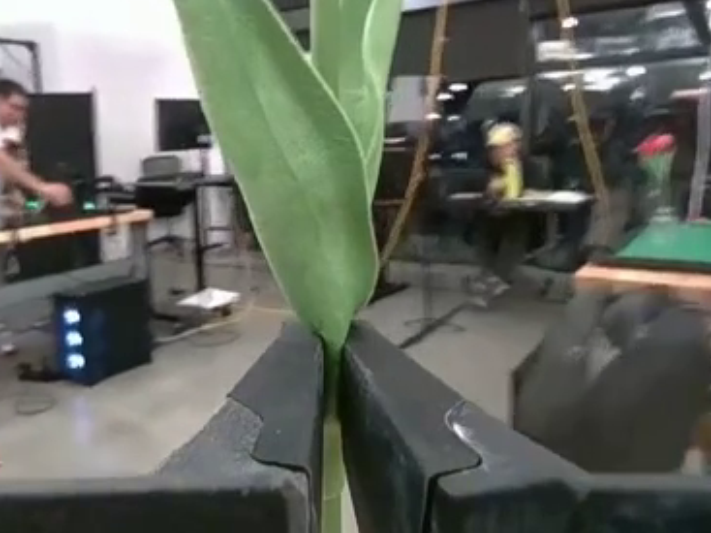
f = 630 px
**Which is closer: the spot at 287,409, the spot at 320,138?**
The spot at 287,409 is closest.

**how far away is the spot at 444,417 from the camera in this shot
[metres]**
It's roughly 0.072 m from the lens.

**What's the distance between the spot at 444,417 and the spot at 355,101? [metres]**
roughly 0.058 m

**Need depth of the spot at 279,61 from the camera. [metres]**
The depth is 0.096 m.

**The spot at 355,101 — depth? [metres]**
0.108 m or so.

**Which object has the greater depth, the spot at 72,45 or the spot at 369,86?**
I think the spot at 72,45.

